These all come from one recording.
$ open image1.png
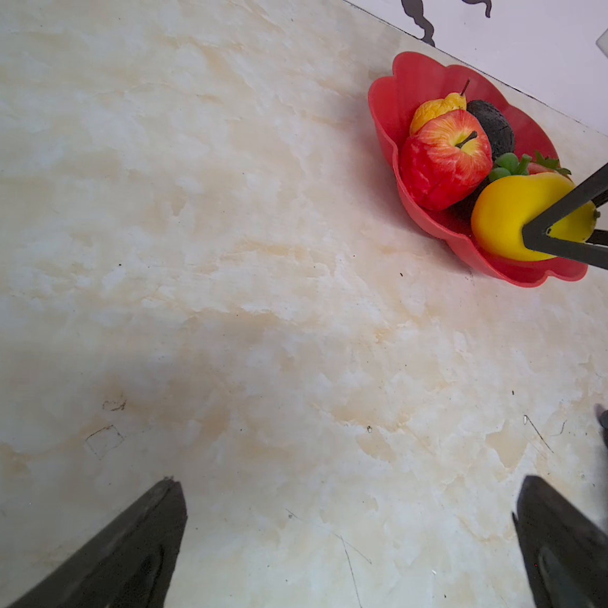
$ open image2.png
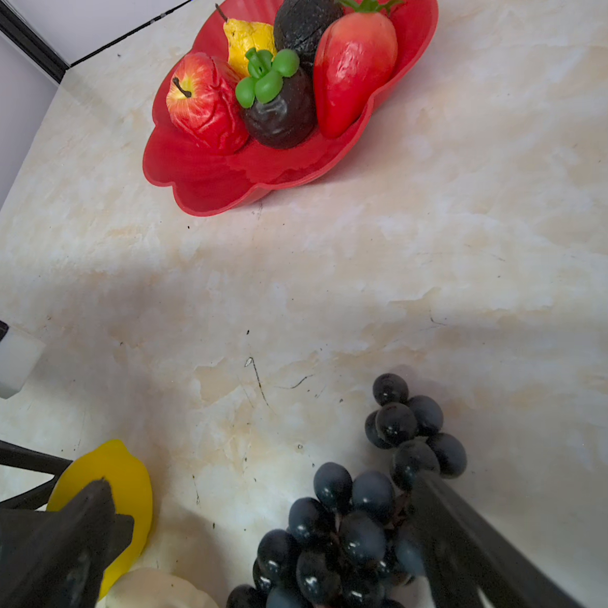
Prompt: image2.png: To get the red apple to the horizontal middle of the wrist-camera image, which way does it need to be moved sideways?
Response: Right

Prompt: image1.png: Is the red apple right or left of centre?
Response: Right

